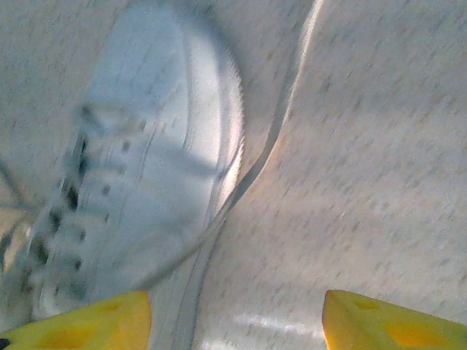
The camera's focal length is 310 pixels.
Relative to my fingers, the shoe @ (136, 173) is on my left.
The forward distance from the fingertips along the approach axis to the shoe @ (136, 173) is 8.2 cm.
